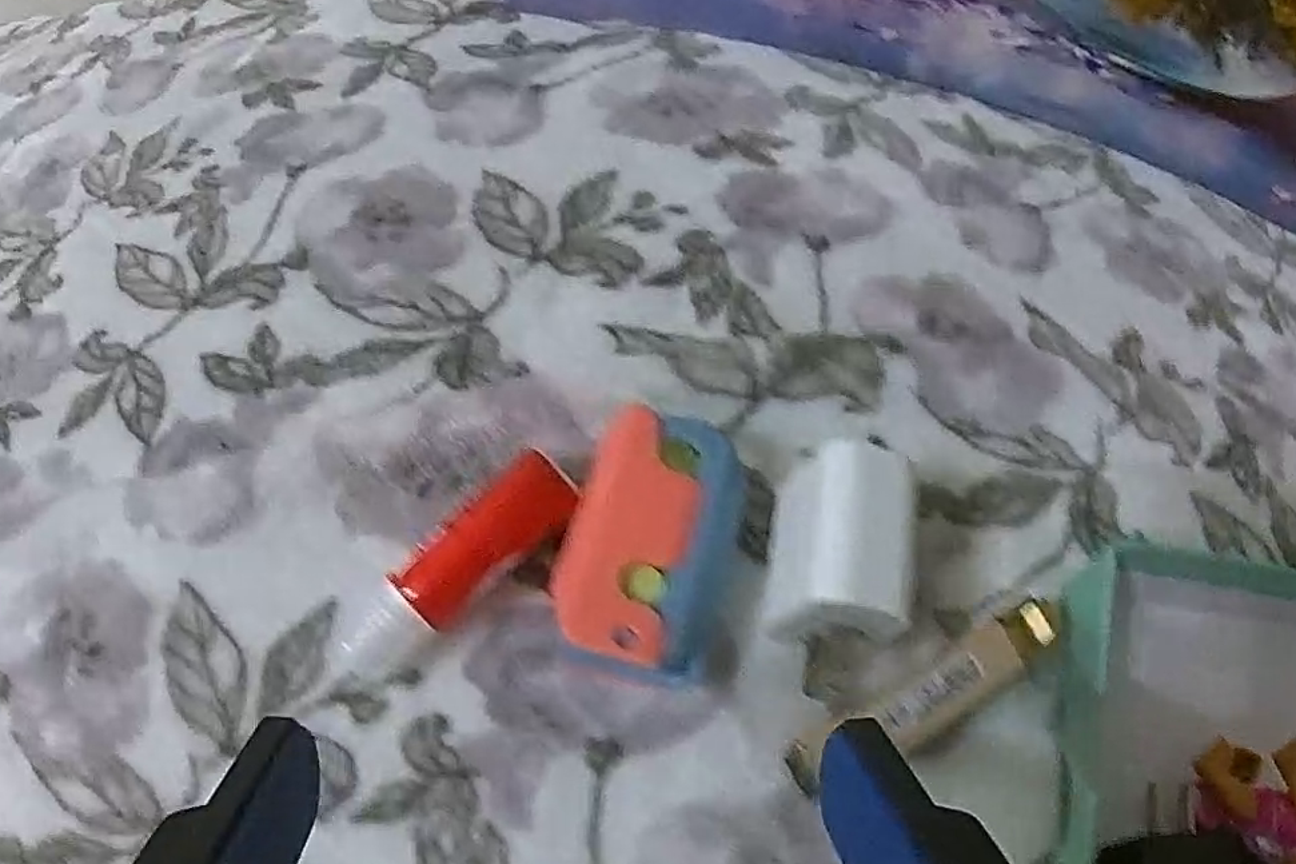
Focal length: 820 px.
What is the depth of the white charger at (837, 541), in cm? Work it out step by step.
True size ≈ 4.6 cm
Opposite edges: (836, 629), (839, 439)
Apparent size = √((839 − 836)² + (629 − 439)²) = 190 px
Depth = focal length × true size ÷ apparent size = 820 × 4.6 ÷ 190 = 19.9 cm
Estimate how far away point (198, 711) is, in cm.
21.4
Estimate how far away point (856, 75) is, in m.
0.321
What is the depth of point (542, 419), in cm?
23.9
